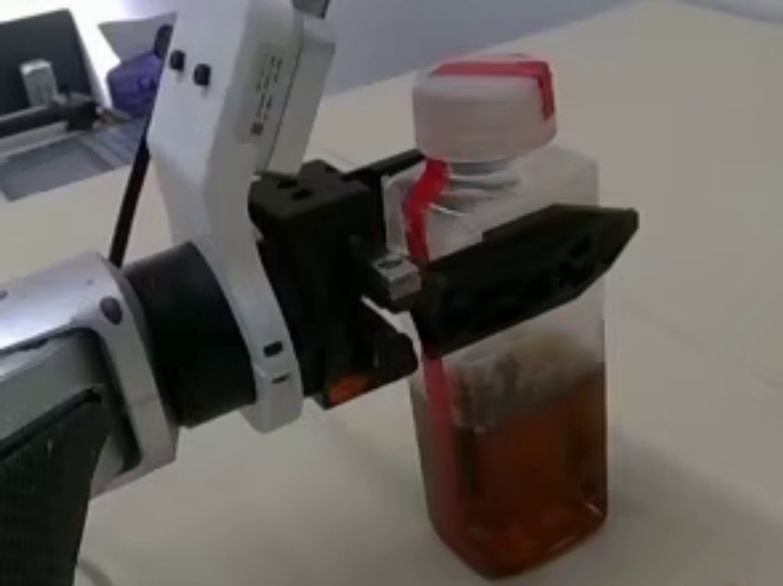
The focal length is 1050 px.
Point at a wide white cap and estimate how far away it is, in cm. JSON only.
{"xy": [483, 107], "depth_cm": 25.8}
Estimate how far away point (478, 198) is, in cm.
26.6
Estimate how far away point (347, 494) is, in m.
0.38
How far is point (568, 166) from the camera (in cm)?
27.3
